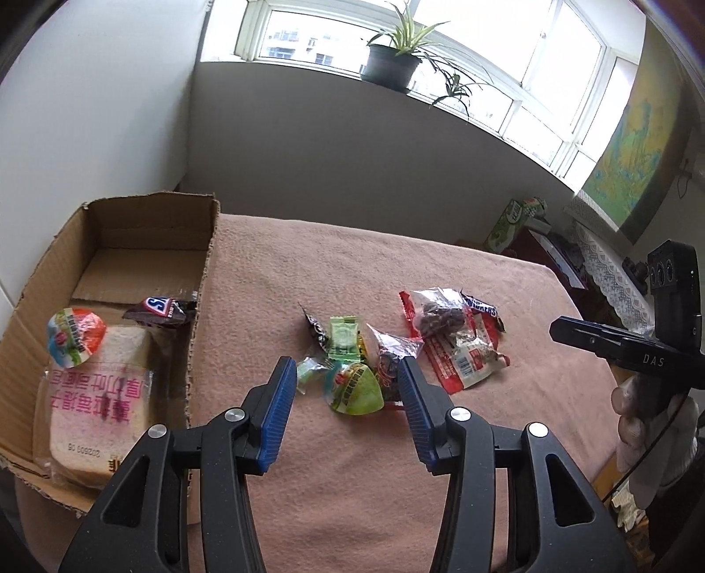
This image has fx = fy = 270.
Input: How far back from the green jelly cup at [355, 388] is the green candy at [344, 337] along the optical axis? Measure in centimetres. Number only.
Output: 3.6
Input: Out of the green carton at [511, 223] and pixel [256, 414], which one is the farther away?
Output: green carton at [511, 223]
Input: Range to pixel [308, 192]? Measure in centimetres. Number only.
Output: 74.9
